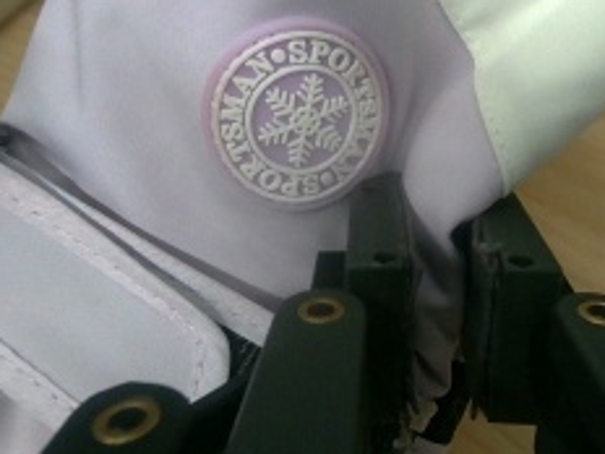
required jaw opening for the round snowflake badge = 2.8 cm
